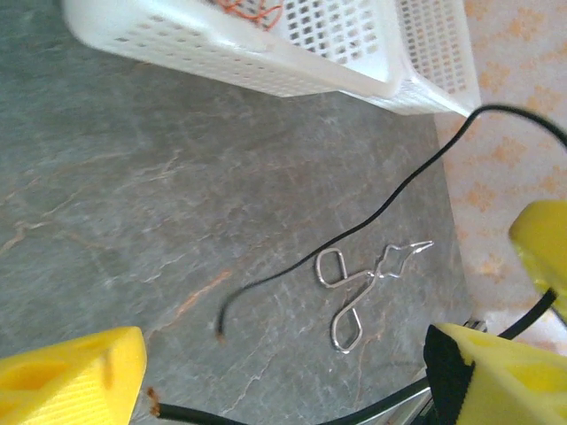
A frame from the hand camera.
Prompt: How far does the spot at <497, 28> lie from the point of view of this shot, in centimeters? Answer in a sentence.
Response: In camera coordinates, the spot at <497, 28> has a depth of 62.8 cm.

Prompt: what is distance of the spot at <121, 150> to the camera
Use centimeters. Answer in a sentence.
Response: Relative to the camera, the spot at <121, 150> sits at a depth of 22.1 cm.

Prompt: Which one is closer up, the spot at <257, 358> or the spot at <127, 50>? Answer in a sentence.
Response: Of the spot at <257, 358> and the spot at <127, 50>, the lower depth value goes to the spot at <127, 50>.

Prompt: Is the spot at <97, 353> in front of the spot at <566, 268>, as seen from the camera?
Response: yes

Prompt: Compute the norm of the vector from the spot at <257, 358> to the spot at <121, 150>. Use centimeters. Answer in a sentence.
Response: The spot at <257, 358> and the spot at <121, 150> sit about 18.2 cm from each other.

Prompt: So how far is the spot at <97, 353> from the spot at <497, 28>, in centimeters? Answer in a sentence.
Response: The estimated distance from the spot at <497, 28> to the spot at <97, 353> is 79.4 cm.

